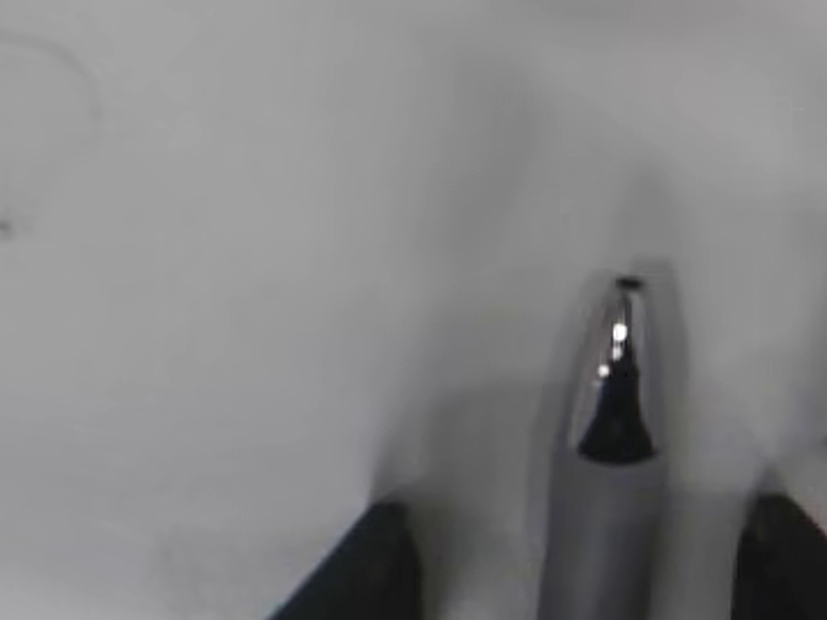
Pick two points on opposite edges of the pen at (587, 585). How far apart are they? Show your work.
Real span ≈ 1.1 cm
Endpoints: (539, 580), (649, 592)
Span in pixels = √((649 − 539)² + (592 − 580)²) = 111 px
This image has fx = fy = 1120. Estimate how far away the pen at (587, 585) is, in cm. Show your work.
Distance = focal length × real span ÷ span in pixels = 1120 × 1.1 ÷ 111 = 11.1 cm
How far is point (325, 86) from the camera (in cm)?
9.7
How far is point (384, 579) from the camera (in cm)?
9.8
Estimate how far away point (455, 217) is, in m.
0.103
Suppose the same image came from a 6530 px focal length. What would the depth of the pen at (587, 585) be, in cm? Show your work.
Distance = focal length × real span ÷ span in pixels = 6530 × 1.1 ÷ 111 = 64.7 cm
